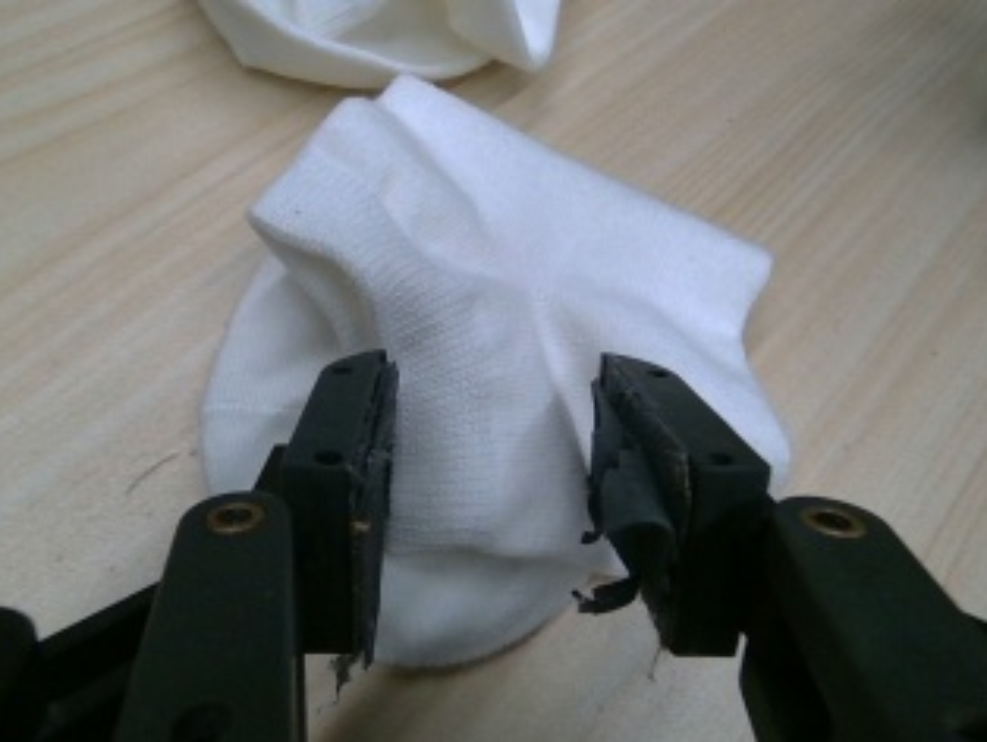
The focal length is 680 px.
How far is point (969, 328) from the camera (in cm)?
14.6
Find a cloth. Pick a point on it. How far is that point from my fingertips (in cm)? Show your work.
Where the fingertips would meet: pixel (495, 423), depth ≈ 11.4 cm
Cloth: pixel (341, 42), depth ≈ 14.2 cm
Forward = object depth - fingertip depth = 14.2 - 11.4 = 2.8 cm
Right of the fingertips ≈ -3.0 cm
Down from the fingertips ≈ -7.7 cm
Distance = √(forward² + right² + down²) = √(2.8² + (-3.0)² + (-7.7)²) = 8.7 cm
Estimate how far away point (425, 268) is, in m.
0.09
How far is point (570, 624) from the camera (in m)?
0.10
